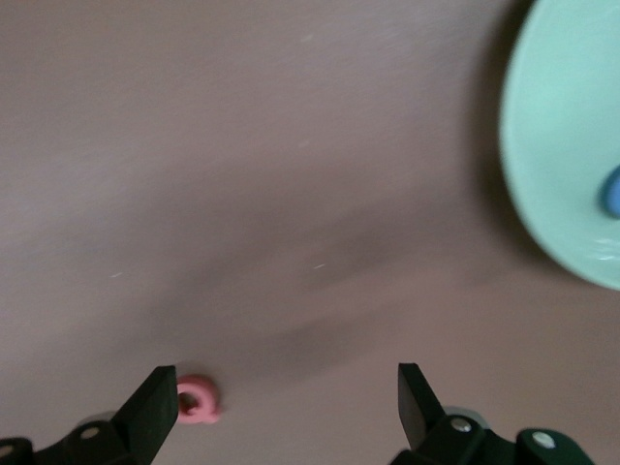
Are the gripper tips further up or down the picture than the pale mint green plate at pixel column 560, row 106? down
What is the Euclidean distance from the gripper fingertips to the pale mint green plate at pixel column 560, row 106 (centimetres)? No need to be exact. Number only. 19
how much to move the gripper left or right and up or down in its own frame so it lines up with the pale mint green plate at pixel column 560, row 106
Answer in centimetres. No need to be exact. right 14; up 12
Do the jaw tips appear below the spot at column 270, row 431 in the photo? no
